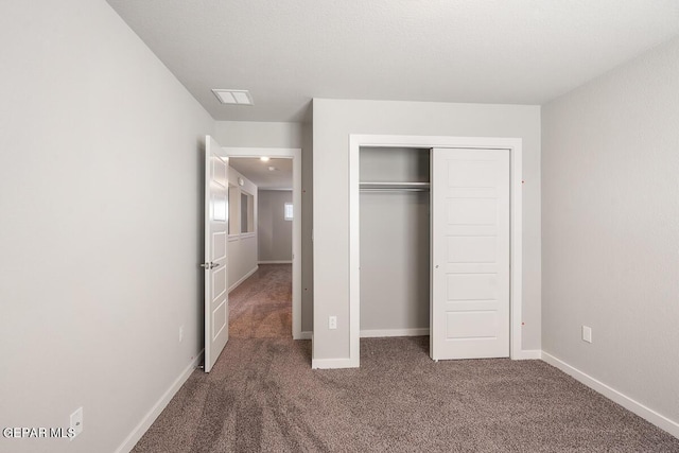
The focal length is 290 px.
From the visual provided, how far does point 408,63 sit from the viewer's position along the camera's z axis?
6.90 ft

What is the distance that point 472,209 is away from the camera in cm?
286

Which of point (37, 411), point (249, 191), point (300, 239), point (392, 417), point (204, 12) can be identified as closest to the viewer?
point (37, 411)

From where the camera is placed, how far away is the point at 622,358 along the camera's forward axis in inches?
83.7

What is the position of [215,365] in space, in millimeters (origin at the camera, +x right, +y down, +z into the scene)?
(-1137, 1279, 2691)

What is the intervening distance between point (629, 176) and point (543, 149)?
0.87 m

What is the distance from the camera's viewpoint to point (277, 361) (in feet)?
9.15

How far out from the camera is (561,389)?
231cm

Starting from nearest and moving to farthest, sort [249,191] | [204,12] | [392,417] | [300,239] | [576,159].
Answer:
[204,12], [392,417], [576,159], [300,239], [249,191]

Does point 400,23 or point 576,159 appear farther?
point 576,159

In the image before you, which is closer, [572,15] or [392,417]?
[572,15]

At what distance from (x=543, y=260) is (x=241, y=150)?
132 inches

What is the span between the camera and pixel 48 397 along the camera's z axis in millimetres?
1174

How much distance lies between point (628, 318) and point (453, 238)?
4.38 feet

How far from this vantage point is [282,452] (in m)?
1.67

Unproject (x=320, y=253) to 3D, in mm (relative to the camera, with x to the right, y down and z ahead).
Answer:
(-172, 245, 2703)

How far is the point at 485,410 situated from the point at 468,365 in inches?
27.4

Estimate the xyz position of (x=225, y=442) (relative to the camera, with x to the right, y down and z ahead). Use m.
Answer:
(-0.68, 1.29, 1.74)

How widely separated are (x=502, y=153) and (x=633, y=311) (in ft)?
5.31

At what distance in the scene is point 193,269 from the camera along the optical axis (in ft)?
8.73

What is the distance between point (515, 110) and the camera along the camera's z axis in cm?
287

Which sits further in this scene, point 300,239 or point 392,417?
point 300,239

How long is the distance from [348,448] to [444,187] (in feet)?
7.33
